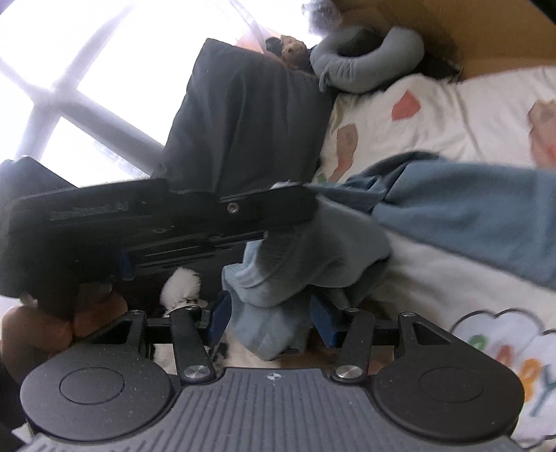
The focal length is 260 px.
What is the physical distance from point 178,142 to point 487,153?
0.72 meters

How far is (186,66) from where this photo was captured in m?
0.68

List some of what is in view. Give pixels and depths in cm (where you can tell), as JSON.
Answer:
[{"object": "bright window", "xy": [87, 63]}, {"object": "garment", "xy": [306, 257]}, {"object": "dark pillow", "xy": [250, 124], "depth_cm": 63.6}]

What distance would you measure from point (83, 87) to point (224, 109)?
57.2 cm

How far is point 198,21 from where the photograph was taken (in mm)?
619

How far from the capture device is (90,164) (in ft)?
2.24

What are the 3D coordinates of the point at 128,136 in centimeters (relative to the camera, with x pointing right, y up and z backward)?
(-48.2, 32.0, -69.4)

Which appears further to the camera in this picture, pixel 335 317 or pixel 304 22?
pixel 304 22

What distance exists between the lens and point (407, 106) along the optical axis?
43.2 cm

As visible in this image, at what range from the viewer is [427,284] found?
280 mm

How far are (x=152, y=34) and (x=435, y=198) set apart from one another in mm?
956

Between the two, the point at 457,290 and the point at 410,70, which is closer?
the point at 457,290

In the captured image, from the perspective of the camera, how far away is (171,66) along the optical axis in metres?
0.67

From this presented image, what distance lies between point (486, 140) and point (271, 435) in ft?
1.44

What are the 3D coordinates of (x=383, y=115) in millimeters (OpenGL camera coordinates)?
(229, 259, -484)

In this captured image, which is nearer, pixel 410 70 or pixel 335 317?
pixel 335 317

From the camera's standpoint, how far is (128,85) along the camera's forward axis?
65.1 cm

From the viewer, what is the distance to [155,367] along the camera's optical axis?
56 mm
